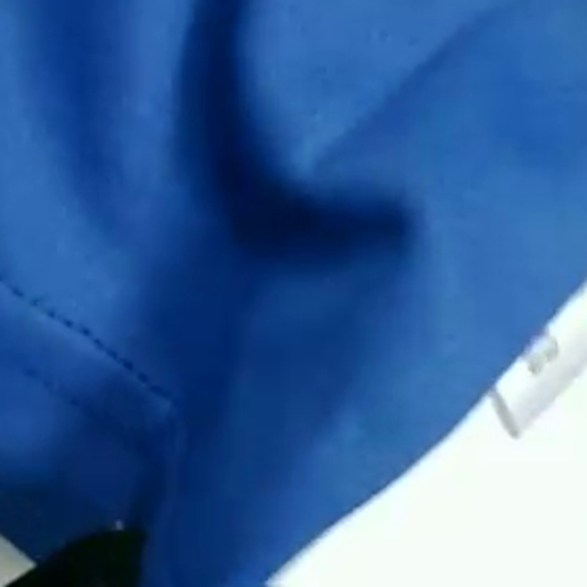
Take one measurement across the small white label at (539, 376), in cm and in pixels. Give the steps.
Actual size ≈ 1.6 cm
Edges: (501, 418), (584, 328)
Size in the image = √((584 - 501)² + (418 - 328)²) = 122 px
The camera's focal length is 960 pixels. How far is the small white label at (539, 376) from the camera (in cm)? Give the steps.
Depth = focal length · actual size / size in the image = 960 · 1.6 / 122 = 12.6 cm
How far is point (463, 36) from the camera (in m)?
0.11
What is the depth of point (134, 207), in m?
0.12
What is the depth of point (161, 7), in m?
0.11
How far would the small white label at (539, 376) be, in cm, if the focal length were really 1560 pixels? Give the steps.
Depth = focal length · actual size / size in the image = 1560 · 1.6 / 122 = 20.5 cm
